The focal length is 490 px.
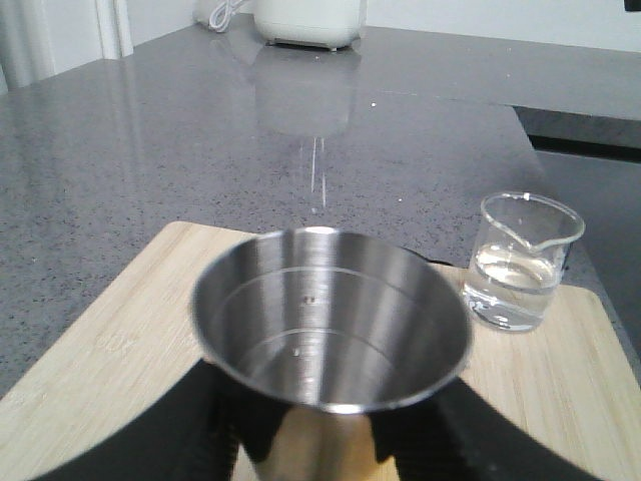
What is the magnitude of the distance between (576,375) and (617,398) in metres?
0.019

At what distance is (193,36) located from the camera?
0.959 metres

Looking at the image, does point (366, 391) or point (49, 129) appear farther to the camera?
point (49, 129)

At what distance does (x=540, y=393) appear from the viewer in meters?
0.229

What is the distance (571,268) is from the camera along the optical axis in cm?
35.7

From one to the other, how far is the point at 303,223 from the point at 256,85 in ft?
1.271

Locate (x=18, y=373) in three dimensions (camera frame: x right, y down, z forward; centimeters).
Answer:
(-14.6, 7.4, 24.1)

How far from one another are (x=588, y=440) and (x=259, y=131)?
432 millimetres

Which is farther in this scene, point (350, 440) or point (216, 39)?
point (216, 39)

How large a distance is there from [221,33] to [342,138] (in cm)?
58.4

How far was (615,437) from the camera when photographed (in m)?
0.211

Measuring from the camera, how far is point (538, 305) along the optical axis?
25.6 cm

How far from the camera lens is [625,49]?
116.0 cm

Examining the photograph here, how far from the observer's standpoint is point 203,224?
33.6cm

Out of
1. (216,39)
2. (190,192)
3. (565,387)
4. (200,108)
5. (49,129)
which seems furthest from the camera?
(216,39)

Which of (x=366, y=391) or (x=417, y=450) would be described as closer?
(x=417, y=450)

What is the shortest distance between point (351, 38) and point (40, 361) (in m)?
0.834

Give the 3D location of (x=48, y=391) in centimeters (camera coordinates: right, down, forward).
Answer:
(-11.6, 7.3, 21.2)

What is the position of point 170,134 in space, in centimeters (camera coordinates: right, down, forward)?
(-15.9, -9.0, 52.4)

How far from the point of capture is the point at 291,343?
0.134m

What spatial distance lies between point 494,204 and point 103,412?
0.211 metres

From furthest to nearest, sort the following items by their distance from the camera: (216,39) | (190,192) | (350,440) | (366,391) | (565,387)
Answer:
(216,39)
(190,192)
(565,387)
(366,391)
(350,440)

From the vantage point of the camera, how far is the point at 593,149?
0.724 meters
